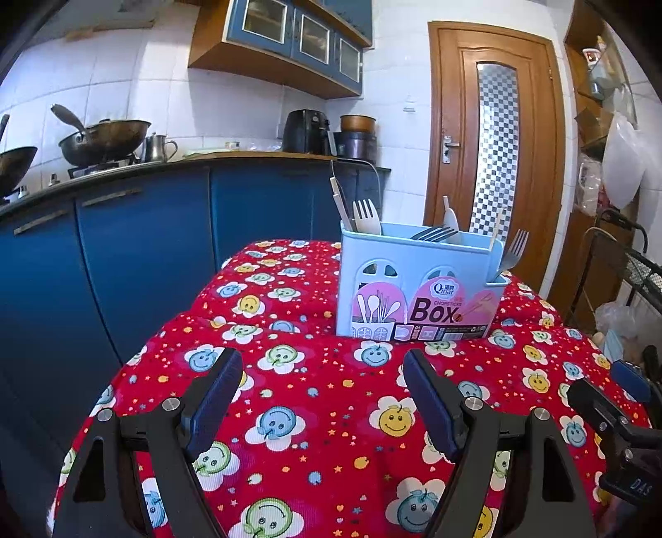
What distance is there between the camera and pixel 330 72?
108.0 centimetres

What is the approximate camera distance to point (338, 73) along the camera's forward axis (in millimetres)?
1131

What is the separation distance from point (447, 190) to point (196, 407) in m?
1.62

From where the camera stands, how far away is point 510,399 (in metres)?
0.16

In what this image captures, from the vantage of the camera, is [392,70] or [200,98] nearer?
[200,98]

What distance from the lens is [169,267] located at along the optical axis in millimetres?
593

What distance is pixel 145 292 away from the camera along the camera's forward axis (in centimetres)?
54.6

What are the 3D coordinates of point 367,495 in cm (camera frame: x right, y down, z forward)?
(2.4, 12.4, 11.0)

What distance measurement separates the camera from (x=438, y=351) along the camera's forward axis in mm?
232

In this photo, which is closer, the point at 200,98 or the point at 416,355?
the point at 416,355

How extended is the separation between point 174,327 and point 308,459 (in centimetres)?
19.9

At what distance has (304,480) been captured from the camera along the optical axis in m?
0.12

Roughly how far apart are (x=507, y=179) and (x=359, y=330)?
1.49 metres

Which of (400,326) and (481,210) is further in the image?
(481,210)

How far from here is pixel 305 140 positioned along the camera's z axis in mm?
1133

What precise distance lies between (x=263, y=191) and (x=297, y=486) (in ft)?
2.67

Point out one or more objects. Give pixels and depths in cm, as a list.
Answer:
- metal pitcher [157,147]: 73.8 cm
- red smiley-flower cloth [331,414]: 16.9 cm
- cooker [358,137]: 132.4 cm
- white spoon [451,219]: 24.1 cm

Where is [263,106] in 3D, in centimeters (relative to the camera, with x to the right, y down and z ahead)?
(-34.9, -100.5, 116.5)
